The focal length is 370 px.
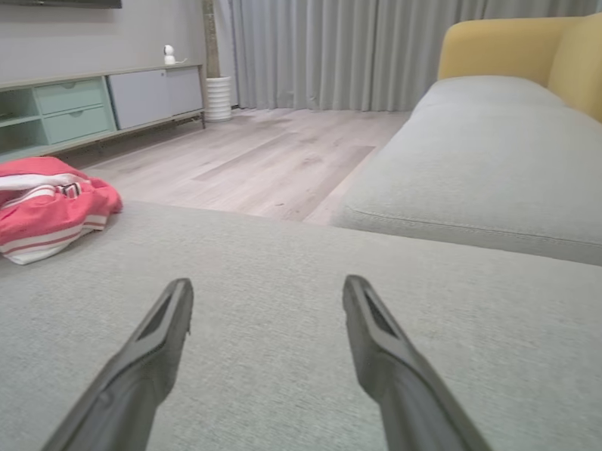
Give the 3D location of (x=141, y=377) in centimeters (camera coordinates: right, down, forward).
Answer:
(-3.3, 3.1, 7.1)

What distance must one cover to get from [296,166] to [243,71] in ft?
8.010

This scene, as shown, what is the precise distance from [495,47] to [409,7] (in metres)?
1.179

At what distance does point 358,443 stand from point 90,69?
290.7 cm

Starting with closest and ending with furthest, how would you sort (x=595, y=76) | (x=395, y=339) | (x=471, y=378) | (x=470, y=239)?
(x=395, y=339) → (x=471, y=378) → (x=470, y=239) → (x=595, y=76)

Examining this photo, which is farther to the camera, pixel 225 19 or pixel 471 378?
pixel 225 19

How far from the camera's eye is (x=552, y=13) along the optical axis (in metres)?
3.006

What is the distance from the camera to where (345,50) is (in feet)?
11.805

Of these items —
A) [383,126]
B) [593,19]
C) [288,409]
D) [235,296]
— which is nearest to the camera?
[288,409]

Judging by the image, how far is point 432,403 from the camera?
0.067 m

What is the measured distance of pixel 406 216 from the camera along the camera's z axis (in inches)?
22.47

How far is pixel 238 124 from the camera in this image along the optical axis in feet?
10.757

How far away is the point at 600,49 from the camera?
143.4 centimetres

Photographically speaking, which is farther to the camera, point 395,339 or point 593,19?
point 593,19

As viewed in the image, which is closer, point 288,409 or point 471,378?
point 288,409

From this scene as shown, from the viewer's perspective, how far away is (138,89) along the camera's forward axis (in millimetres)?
2383

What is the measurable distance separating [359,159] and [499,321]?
6.307 ft

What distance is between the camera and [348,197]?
655mm

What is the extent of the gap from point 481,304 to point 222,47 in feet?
12.832

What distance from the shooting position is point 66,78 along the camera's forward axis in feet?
6.246

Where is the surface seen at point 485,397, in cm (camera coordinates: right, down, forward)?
(10.2, 9.5, 20.6)

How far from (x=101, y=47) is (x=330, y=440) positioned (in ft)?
9.797

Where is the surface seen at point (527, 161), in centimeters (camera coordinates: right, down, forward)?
(38.7, -10.9, 68.8)
